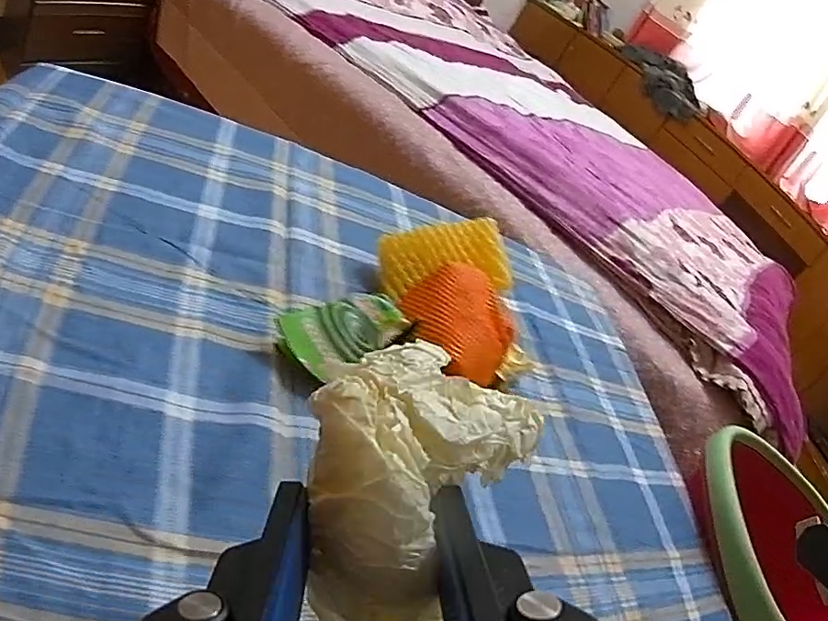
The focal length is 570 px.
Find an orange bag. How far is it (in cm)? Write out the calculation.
Pixel: (458, 313)
Edge pixels: (431, 274), (496, 372)
Apparent size = √((496 − 431)² + (372 − 274)²) = 118 px
Real size ≈ 6.5 cm
Depth = focal length × real size / apparent size = 570 × 6.5 / 118 = 31.4 cm
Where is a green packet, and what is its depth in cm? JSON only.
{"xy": [325, 338], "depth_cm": 27.5}
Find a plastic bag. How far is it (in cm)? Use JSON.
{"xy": [402, 429], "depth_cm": 11.3}
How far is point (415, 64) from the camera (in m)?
1.126
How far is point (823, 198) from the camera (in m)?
2.416
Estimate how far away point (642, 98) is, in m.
2.713
